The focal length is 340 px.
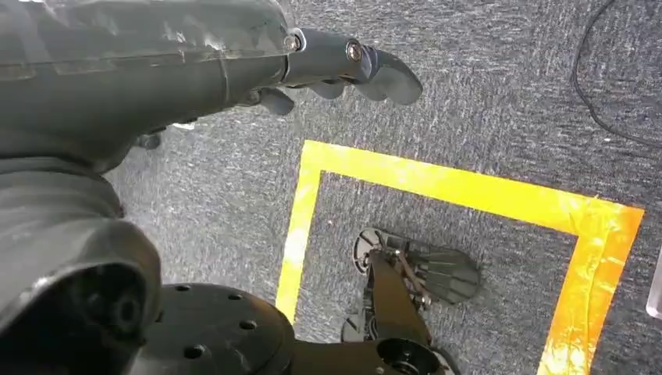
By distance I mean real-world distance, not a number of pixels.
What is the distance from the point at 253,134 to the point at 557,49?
2.078 ft

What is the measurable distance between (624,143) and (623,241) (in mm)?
132

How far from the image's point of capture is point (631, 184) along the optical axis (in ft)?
1.46

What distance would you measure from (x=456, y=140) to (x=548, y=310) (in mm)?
293

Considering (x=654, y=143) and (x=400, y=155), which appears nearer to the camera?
(x=654, y=143)

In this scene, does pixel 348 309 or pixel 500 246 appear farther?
pixel 348 309

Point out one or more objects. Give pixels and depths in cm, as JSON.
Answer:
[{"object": "yellow floor marking", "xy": [468, 194], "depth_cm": 55.7}]

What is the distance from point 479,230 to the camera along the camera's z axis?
1.798 feet

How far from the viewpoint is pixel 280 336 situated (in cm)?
17.6

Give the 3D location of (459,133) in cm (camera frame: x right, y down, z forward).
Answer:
(21.6, -9.2, 56.6)

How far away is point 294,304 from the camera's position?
784 millimetres

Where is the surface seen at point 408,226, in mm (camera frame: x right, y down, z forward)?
(142, 69, 616)

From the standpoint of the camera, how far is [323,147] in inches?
28.41

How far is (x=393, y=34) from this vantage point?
62.7 cm

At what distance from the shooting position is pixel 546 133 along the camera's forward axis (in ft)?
1.63

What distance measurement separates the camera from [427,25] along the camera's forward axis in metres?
0.59

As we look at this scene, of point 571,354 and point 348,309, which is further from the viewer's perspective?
point 348,309

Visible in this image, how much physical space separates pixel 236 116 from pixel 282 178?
0.22m
